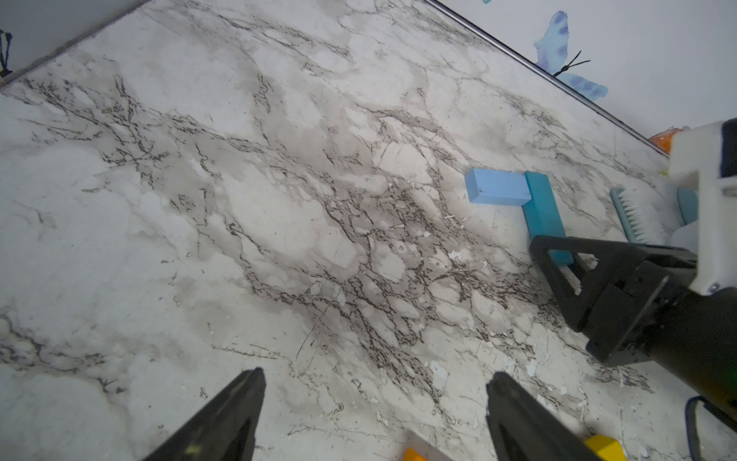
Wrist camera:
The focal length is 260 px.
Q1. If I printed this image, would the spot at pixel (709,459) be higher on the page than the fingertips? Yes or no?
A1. No.

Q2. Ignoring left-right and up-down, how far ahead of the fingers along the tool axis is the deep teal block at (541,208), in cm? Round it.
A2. About 17 cm.

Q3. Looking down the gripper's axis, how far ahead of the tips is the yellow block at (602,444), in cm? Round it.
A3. About 4 cm.

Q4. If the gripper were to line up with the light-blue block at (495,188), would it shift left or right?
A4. Right.

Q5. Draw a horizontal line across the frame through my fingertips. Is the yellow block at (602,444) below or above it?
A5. Below.

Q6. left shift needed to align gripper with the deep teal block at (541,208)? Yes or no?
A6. No.

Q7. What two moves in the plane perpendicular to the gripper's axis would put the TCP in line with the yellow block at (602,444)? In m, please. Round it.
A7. 0.16 m to the right; 0.12 m down.

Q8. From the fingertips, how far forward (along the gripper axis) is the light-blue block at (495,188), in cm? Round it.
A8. About 17 cm.

